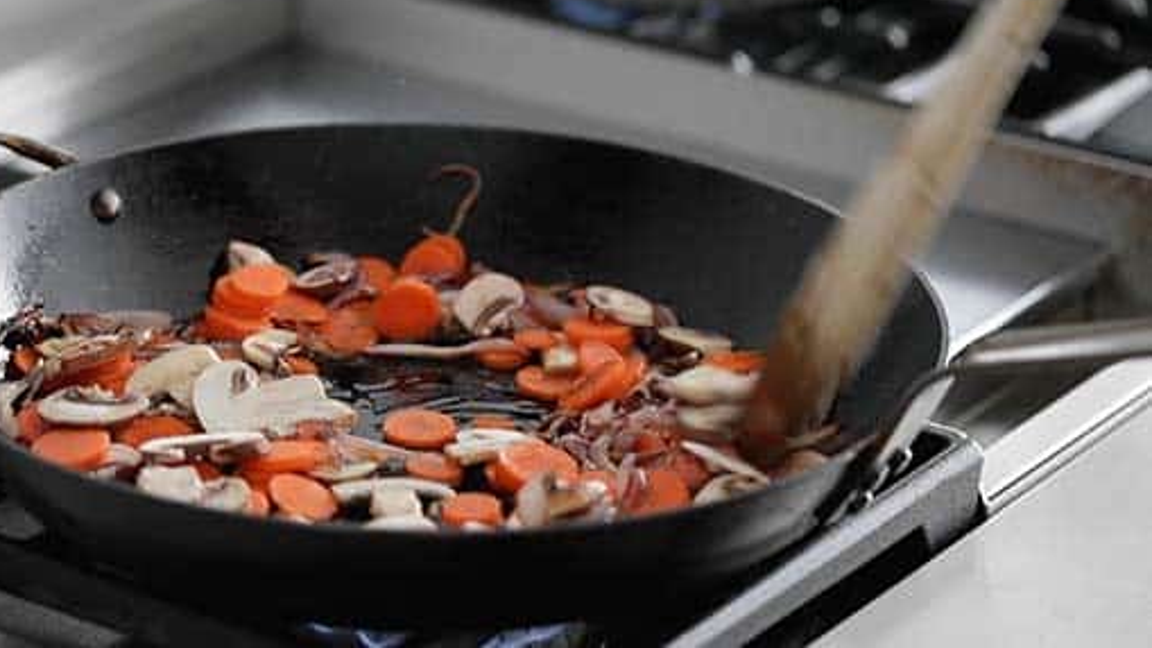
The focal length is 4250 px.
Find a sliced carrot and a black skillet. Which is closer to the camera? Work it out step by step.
Sliced carrot: pixel (290, 456), depth ≈ 123.1 cm
Black skillet: pixel (381, 216), depth ≈ 140.8 cm
Depths: 123.1 < 140.8
Answer: sliced carrot
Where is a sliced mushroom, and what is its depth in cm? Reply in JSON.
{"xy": [263, 402], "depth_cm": 126.6}
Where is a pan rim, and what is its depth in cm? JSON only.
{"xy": [360, 529], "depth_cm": 112.1}
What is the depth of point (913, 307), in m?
1.272
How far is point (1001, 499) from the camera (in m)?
1.300
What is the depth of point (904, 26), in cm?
163.7
